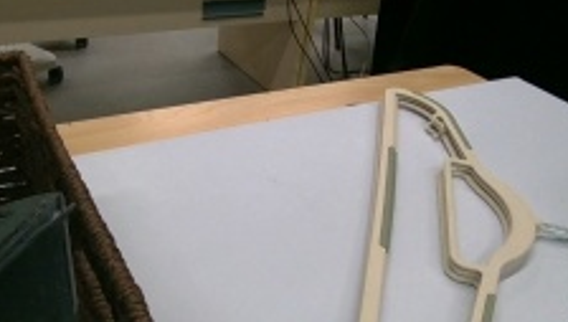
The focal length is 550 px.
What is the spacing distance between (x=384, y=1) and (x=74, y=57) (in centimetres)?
119.6

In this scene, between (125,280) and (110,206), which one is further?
(110,206)

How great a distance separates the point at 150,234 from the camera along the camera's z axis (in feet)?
1.279

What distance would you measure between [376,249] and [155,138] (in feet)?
0.840

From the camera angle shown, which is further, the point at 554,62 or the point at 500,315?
the point at 554,62

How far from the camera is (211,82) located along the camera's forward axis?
6.731 feet

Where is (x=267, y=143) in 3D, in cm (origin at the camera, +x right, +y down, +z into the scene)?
(-1.6, -1.7, 52.4)

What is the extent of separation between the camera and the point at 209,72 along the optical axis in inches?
84.11

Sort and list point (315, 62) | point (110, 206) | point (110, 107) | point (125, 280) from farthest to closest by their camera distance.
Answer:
1. point (315, 62)
2. point (110, 107)
3. point (110, 206)
4. point (125, 280)

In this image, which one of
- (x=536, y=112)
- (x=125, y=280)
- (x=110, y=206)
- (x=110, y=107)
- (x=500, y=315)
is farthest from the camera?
(x=110, y=107)

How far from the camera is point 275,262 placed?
38.3 cm

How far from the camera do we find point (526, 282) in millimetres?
398

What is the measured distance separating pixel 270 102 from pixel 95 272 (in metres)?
0.454

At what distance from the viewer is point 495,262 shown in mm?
401

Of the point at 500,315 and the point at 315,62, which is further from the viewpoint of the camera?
the point at 315,62

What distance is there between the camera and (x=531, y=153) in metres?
0.573

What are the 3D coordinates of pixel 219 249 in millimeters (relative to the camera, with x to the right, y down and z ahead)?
(-46, 63, 387)

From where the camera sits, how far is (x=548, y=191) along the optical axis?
1.681ft

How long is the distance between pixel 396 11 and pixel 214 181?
1293 millimetres

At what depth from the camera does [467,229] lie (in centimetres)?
44.6

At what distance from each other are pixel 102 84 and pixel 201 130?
1492 mm

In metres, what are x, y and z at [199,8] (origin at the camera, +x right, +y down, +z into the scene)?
(-0.247, -0.440, 1.603)

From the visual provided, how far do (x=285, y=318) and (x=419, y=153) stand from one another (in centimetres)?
26.6
